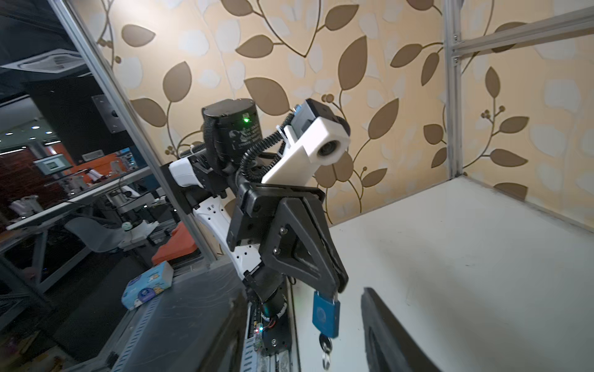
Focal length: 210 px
**Question:** Compute the depth of the spot at pixel (x=61, y=112) in camera coordinates.
**Answer:** ~0.606m

**Question:** How far off is the spot at pixel (x=391, y=234) from the spot at pixel (x=323, y=271)?
**Answer:** ~0.564m

**Question:** What's the spatial distance between the spot at pixel (x=375, y=286) and the spot at pixel (x=124, y=248)?
**Answer:** ~1.375m

**Question:** Which one is less deep in the scene, the spot at pixel (x=124, y=248) or the spot at pixel (x=354, y=179)?
**Answer:** the spot at pixel (x=354, y=179)

